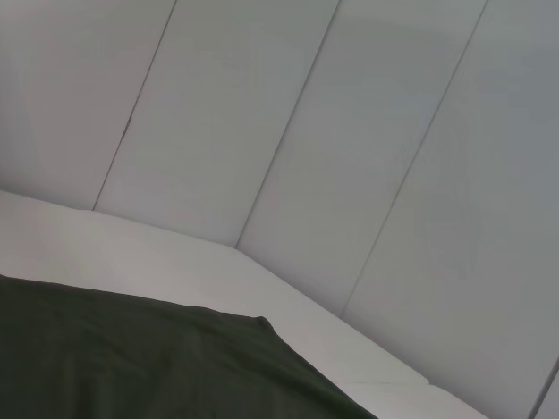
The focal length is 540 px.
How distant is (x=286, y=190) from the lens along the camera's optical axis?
1.289 meters

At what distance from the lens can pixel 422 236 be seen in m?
1.057

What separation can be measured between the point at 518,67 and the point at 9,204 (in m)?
0.906

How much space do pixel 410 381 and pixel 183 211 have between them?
600 mm

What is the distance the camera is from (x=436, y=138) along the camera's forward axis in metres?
1.081

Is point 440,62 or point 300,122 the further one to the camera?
point 300,122

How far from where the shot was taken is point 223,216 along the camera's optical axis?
1288 millimetres

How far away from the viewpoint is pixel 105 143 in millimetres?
1030

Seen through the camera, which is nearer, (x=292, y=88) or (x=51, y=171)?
(x=51, y=171)

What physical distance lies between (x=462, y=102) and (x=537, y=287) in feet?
1.233

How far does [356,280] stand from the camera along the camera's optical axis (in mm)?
1128

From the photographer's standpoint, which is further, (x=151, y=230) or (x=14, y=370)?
(x=151, y=230)

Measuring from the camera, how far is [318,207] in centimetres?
122.4

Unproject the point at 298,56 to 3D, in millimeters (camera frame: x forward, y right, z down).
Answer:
(1276, 44, -357)

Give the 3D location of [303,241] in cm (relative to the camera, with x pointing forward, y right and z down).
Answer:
(123.1, 5.5, 7.3)

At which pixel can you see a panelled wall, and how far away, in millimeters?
(351,129), 1211 millimeters

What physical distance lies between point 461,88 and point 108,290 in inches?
30.08

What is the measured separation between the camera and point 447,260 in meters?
1.014
